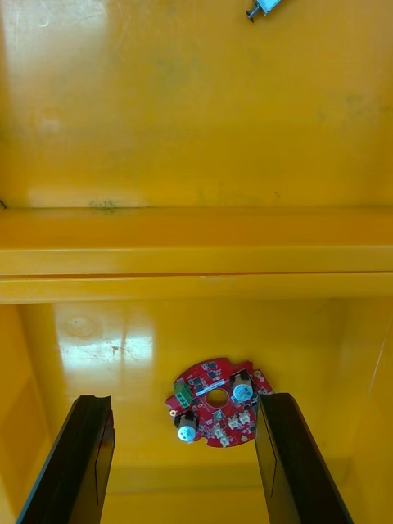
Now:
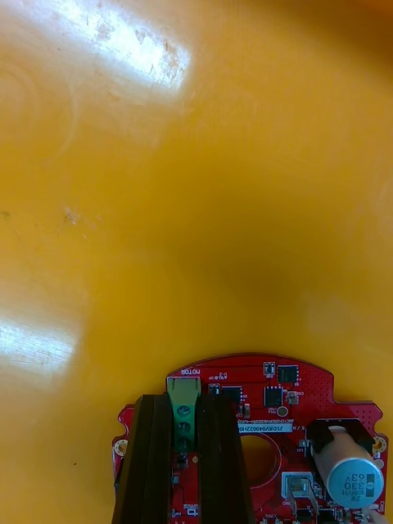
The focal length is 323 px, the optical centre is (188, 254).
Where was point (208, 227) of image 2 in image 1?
[160, 335]
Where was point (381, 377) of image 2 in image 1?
[249, 357]
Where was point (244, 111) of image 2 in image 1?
[154, 301]
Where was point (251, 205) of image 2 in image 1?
[171, 324]
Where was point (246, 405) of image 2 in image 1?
[204, 381]
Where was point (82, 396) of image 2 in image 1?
[146, 399]
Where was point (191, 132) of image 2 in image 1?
[141, 312]
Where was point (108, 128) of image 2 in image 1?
[116, 321]
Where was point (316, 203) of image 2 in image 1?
[192, 315]
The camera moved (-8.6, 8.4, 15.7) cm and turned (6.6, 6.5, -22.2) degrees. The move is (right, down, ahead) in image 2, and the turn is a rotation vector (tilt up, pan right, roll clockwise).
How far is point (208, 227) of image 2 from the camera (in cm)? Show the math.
Same point in image 1: (160, 335)
Lens distortion: small
With the camera's turn undone = (160, 335) rotated by (-6.6, -6.5, 22.2) degrees = (84, 352)
Disparity in y = 352 - 227 = 125 px
Pixels from centre = 352 - 254 = 98 px
Depth = (focal length * move down - pixels from centre * move ahead) / disparity = (323 * 8.4 - 98 * 15.7) / 125 = (2713.2 - 1538.6) / 125 = 1174.6 / 125 = 9.4 cm
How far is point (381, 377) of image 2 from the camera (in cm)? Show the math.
Same point in image 1: (249, 357)
Lens distortion: small
With the camera's turn undone = (249, 357) rotated by (-6.6, -6.5, 22.2) degrees = (162, 407)
Disparity in x = 162 - 381 = -219 px
Pixels from centre = 162 - 188 = -26 px
Depth = (focal length * move right - pixels from centre * move ahead) / disparity = (323 * (-8.6) - (-26) * 15.7) / (-219) = (-2777.8 - (-408.2)) / (-219) = -2369.6 / (-219) = 10.8 cm
